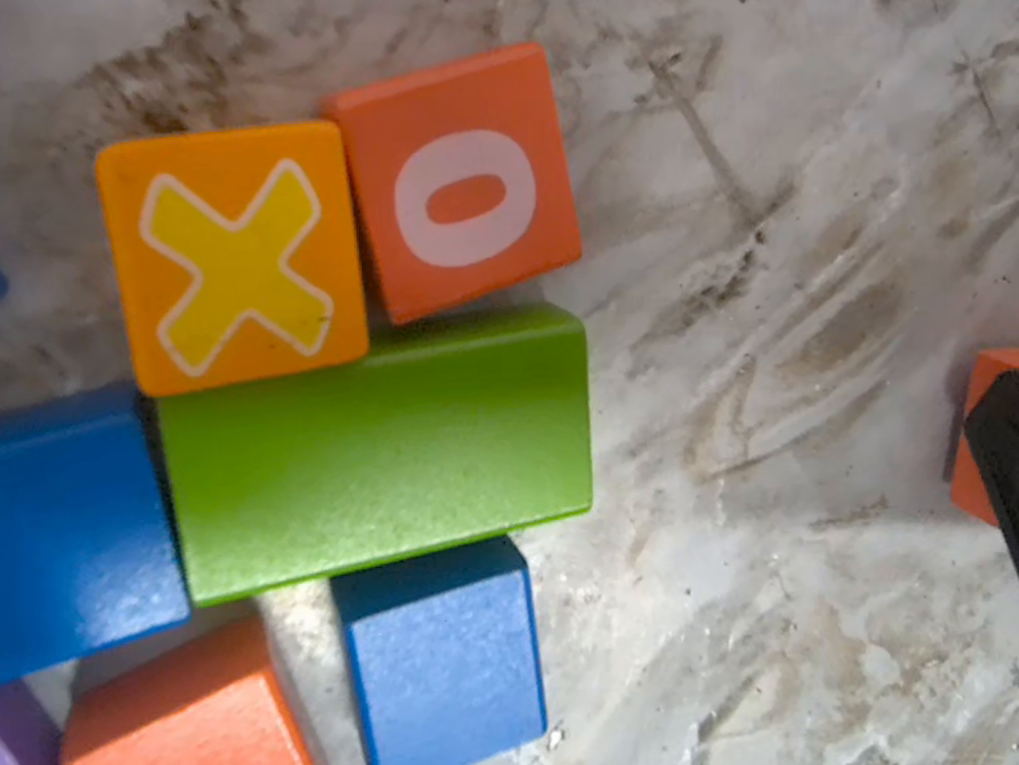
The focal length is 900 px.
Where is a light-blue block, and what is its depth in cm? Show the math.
Location: (436, 615)
Edge pixels: (353, 683), (537, 646)
Span in the image = sqrt((537 - 353)^2 + (683 - 646)^2) = 188 px
True span: about 2.8 cm
Distance from the camera = focal length * true span / span in the image = 900 * 2.8 / 188 = 13.4 cm
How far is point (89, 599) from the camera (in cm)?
11.5
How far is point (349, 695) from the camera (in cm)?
14.7
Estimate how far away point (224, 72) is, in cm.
12.0
